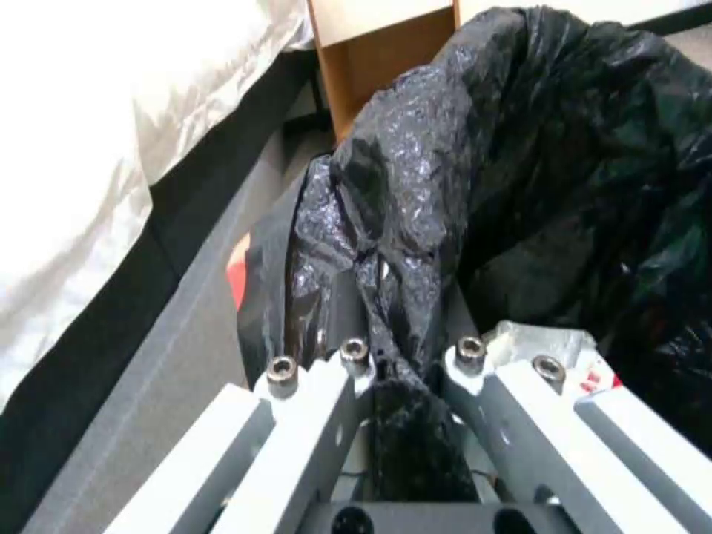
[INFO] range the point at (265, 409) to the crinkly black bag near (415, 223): 5.4cm
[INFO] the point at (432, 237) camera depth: 10.0cm
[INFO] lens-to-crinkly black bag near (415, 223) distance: 10.2cm
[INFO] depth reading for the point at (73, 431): 37.4cm
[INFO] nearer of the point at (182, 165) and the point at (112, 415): The point at (112, 415)
